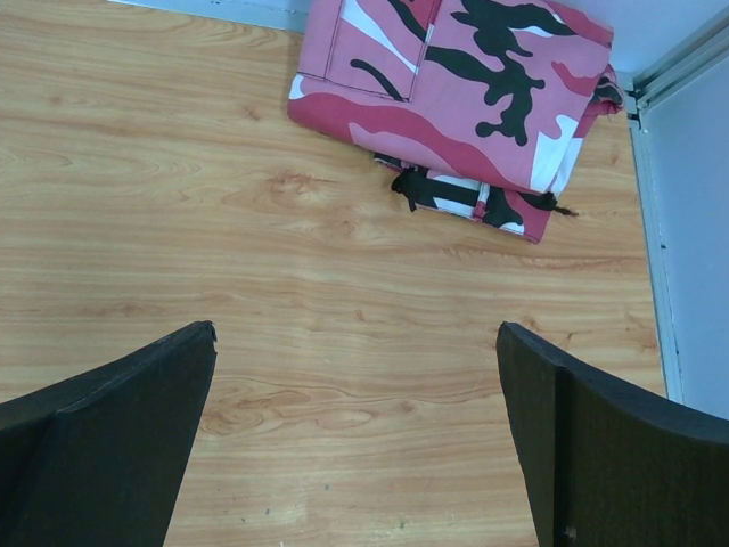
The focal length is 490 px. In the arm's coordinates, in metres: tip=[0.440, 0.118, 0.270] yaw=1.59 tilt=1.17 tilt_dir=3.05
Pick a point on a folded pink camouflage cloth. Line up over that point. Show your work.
Folded pink camouflage cloth: pixel (453, 91)
Spot straight below the gripper: (287, 384)
Gap right in the picture ≈ 0.114 m
Gap up in the picture ≈ 0.228 m
Picture right, in the arm's axes = (cos(yaw), sin(yaw)) = (cos(1.59), sin(1.59)) = (-0.019, 1.000)
Picture up, in the arm's axes = (-sin(yaw), cos(yaw)) = (-1.000, -0.019)
Move = gap right · picture right + gap up · picture up = 0.114 · (-0.019, 1.000) + 0.228 · (-1.000, -0.019) = (-0.230, 0.110) m
Target = tip + move = (0.440, 0.118) + (-0.230, 0.110) = (0.210, 0.228) m
Length of the move = √((-0.230)² + 0.110²) = 0.255 m
Lined up before the move (within 0.02 m)? 0.255 ≥ 0.02, so no
